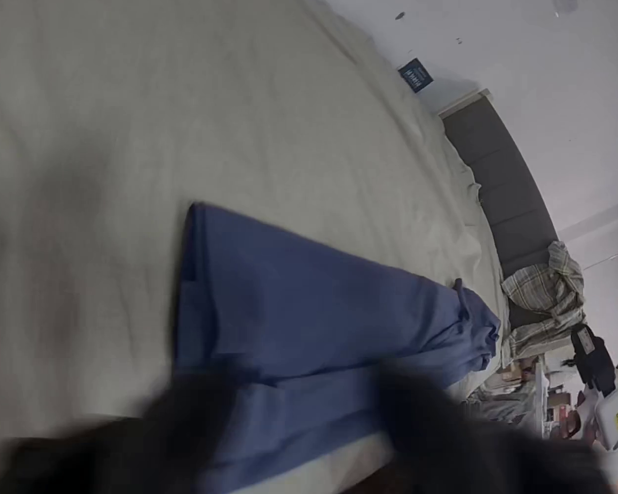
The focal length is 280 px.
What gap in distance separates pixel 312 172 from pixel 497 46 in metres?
1.338

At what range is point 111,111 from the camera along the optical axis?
0.459 ft

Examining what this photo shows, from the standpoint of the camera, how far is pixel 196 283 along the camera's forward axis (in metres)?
0.151

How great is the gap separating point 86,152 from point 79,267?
69 mm

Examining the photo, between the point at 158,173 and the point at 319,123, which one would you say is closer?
the point at 158,173

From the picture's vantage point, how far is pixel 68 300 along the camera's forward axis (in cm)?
10.3

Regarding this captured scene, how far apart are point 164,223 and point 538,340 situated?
1077 mm

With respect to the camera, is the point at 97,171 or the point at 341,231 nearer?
the point at 97,171

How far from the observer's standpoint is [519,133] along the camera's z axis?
4.638 feet

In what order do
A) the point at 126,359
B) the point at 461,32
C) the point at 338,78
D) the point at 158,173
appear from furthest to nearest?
the point at 461,32 → the point at 338,78 → the point at 158,173 → the point at 126,359

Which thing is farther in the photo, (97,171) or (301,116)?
(301,116)

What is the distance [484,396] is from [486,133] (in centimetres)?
192.8

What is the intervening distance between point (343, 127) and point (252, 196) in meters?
0.223

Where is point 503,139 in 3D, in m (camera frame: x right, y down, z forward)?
(0.862, -0.462, 0.983)

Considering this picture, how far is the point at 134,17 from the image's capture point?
0.162 meters

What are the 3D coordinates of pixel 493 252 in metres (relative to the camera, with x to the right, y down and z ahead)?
(0.682, 0.027, 0.901)

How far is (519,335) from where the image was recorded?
0.756m

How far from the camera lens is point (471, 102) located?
1.119m

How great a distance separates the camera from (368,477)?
0.216 m

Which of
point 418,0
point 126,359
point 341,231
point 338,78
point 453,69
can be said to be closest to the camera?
point 126,359

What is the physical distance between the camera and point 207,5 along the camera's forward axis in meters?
0.239

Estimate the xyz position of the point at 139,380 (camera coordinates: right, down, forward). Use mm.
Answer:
(-86, 70, 118)

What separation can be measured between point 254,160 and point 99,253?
0.477 ft
